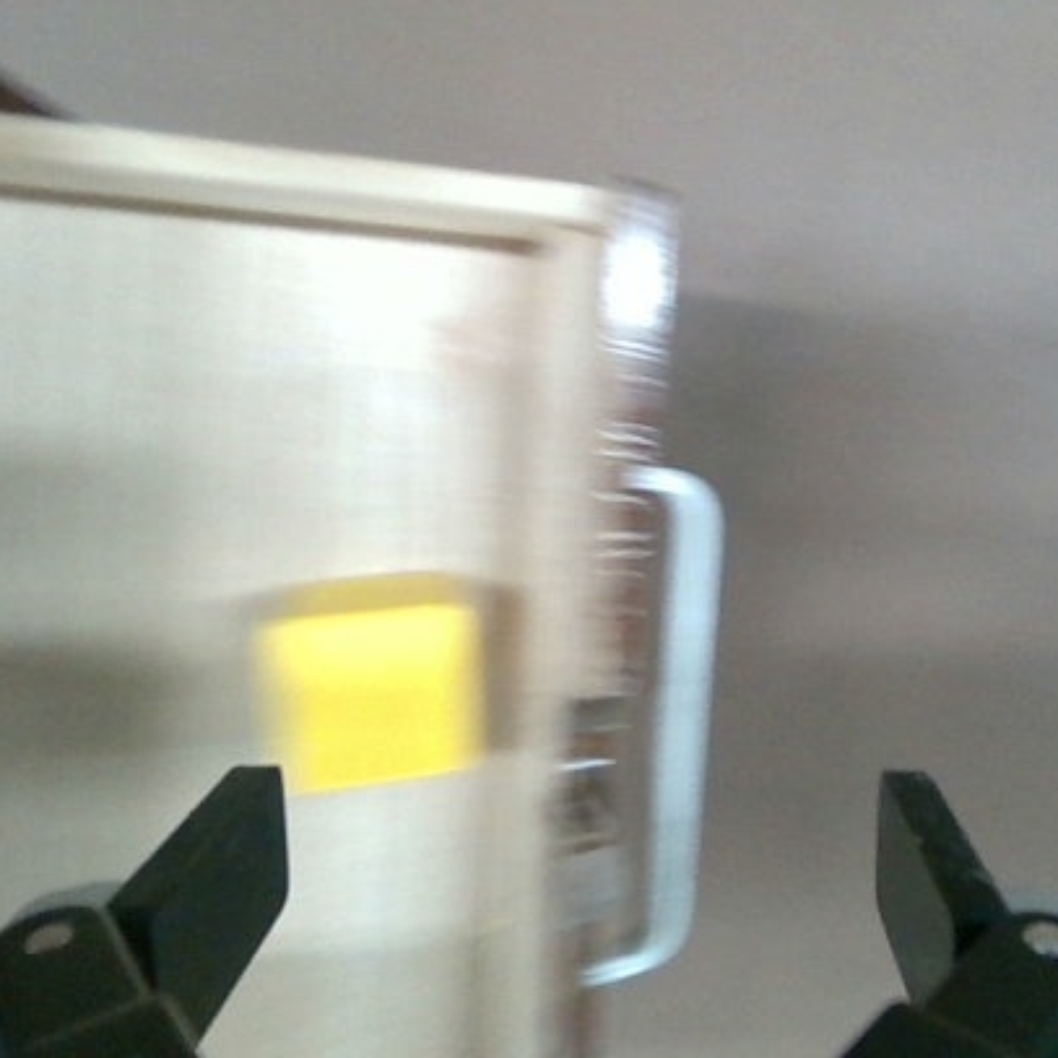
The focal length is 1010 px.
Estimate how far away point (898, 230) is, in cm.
47.0
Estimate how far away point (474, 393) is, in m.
0.244
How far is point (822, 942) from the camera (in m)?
0.490
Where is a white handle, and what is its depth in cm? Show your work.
Location: (684, 497)
Opposite edges: (635, 972), (683, 472)
Apparent size = √((683 - 635)² + (972 - 472)²) = 502 px
Physical size ≈ 23.7 cm
Depth = focal length · physical size / apparent size = 1010 · 23.7 / 502 = 47.7 cm
